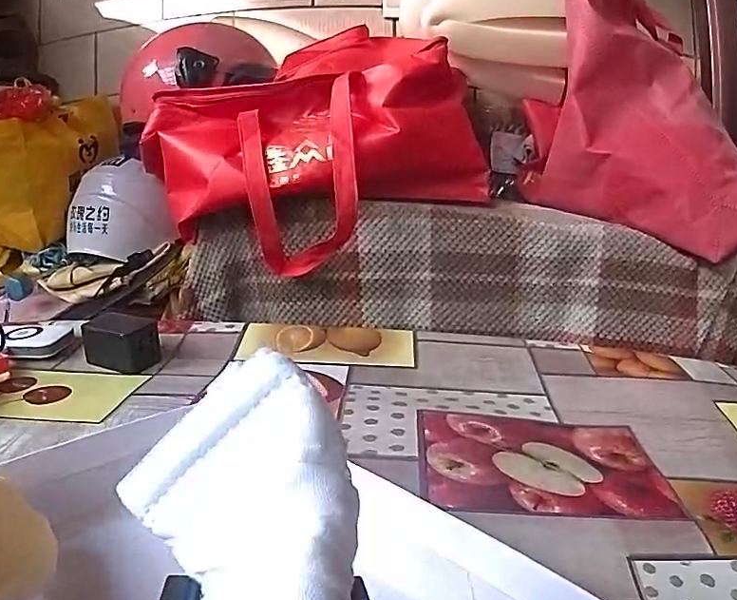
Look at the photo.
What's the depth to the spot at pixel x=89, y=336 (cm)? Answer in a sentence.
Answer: The z-distance from the camera to the spot at pixel x=89, y=336 is 47.4 centimetres.
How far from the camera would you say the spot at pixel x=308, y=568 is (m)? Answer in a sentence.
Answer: The spot at pixel x=308, y=568 sits 0.090 metres from the camera.
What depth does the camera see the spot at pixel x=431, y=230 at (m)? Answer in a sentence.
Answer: Along the camera's viewing axis, the spot at pixel x=431, y=230 is 0.669 metres out.
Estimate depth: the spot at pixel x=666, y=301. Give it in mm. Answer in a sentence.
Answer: The spot at pixel x=666, y=301 appears at a camera distance of 610 millimetres.
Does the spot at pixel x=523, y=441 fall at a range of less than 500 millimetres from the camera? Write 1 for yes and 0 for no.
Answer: 1
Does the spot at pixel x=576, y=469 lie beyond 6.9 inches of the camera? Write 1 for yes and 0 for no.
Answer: 1
